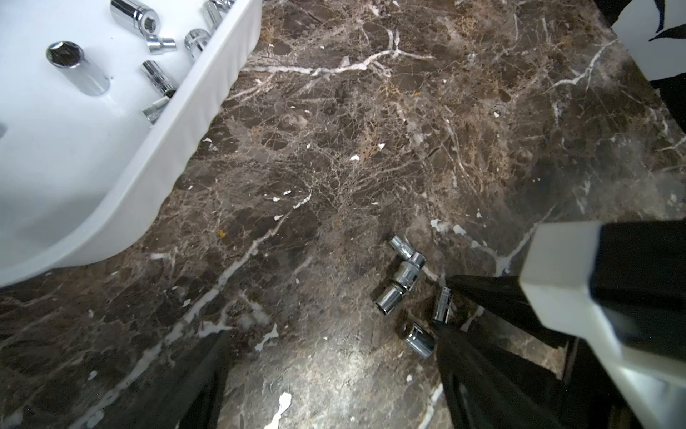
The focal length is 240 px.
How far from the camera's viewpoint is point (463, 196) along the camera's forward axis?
0.227 m

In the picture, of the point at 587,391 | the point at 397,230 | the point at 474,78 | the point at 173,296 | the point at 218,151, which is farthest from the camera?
the point at 474,78

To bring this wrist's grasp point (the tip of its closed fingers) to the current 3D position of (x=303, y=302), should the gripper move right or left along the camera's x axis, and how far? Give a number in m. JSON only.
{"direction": "left", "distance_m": 0.024}

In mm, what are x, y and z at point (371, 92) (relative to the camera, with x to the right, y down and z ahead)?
(33, -102, 226)

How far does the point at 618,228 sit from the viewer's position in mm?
74

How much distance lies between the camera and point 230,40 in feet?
0.442

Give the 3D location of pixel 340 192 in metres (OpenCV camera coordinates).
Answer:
(0.003, -0.011, 0.196)

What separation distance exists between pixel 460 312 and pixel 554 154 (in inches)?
8.39

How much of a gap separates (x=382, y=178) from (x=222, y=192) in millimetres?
127

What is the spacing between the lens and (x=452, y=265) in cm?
20.8

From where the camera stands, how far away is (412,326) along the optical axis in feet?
0.583

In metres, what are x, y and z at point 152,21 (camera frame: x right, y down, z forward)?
(-0.135, -0.127, 0.175)

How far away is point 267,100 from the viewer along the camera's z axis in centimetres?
19.7

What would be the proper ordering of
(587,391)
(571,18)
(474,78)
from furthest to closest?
(571,18), (474,78), (587,391)

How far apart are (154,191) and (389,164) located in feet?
0.556

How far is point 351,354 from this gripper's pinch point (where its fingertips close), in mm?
90

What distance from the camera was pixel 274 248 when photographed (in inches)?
6.81

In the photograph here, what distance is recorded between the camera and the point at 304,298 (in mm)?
171

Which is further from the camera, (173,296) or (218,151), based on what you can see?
(218,151)

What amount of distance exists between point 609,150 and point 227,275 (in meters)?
0.451

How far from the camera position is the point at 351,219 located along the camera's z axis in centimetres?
19.3

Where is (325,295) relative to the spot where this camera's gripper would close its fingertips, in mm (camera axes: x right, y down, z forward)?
(-9, 9, 80)

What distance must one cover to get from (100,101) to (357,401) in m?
0.258

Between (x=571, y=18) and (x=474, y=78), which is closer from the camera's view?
(x=474, y=78)

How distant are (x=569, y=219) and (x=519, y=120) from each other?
113 millimetres

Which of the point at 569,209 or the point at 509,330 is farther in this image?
the point at 569,209

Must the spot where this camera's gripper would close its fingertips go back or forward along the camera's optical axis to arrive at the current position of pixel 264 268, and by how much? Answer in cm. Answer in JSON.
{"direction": "forward", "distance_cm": 7.3}
